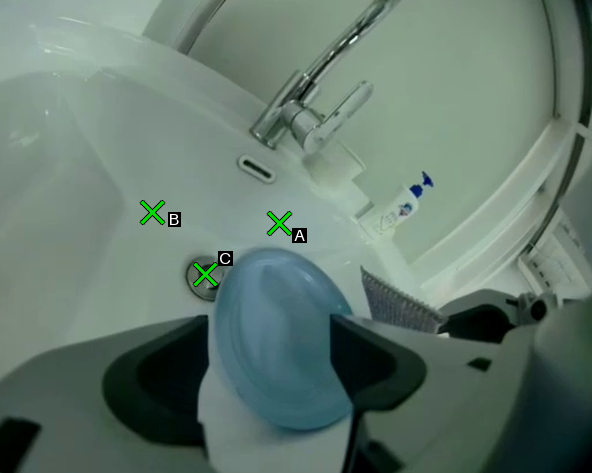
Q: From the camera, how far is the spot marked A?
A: It's about 26.8 cm away.
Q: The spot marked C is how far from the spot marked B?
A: About 10.7 cm apart.
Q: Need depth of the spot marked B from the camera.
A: Depth: 17.6 cm.
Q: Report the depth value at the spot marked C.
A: 20.0 cm.
